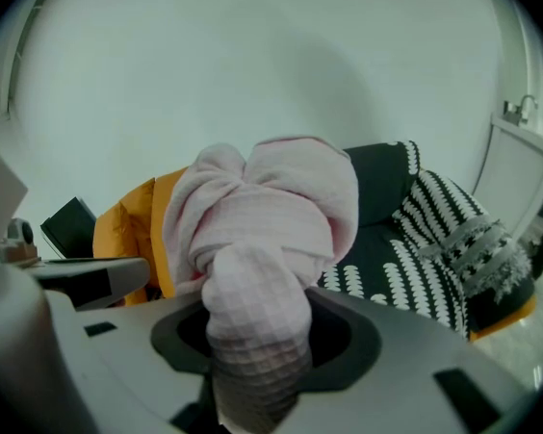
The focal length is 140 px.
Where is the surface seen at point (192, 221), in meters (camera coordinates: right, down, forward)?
(-0.051, 0.003, 0.085)

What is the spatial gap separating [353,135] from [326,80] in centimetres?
20.5

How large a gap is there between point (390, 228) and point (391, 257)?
142mm

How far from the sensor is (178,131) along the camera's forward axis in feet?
1.48

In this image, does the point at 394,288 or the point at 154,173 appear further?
the point at 154,173

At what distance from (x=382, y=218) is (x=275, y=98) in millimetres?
596

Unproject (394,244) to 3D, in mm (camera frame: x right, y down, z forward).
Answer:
(434, 103, 425)

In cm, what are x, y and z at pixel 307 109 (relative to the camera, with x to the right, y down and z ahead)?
(12.0, -35.0, 39.7)

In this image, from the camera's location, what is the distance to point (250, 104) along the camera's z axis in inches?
15.67

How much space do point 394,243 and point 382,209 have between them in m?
0.14

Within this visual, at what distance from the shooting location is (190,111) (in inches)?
16.00

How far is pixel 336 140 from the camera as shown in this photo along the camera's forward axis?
0.45m

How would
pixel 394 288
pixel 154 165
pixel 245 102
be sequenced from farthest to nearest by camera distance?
pixel 154 165, pixel 245 102, pixel 394 288

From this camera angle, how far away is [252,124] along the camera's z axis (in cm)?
43.9

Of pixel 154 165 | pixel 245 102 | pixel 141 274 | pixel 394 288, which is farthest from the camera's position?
pixel 154 165

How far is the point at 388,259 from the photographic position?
0.40 meters

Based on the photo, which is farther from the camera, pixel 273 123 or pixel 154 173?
pixel 154 173

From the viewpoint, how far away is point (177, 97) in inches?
14.59

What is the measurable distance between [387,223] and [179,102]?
3.050ft

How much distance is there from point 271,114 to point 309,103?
129 millimetres

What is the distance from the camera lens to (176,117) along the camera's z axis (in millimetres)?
417

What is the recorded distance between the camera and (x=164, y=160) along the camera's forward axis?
521mm
